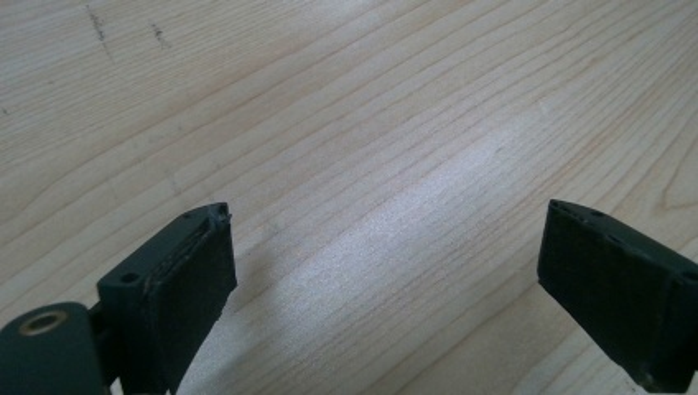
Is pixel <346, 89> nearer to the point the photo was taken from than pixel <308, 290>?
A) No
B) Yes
A)
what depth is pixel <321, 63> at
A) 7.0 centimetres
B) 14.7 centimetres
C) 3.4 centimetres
B)
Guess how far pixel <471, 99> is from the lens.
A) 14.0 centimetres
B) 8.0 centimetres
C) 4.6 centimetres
A)
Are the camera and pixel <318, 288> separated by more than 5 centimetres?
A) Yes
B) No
A)
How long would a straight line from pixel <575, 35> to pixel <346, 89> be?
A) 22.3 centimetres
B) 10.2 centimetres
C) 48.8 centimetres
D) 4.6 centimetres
B)
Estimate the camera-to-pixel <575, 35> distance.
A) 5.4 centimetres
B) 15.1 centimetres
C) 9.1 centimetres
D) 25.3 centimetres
B)
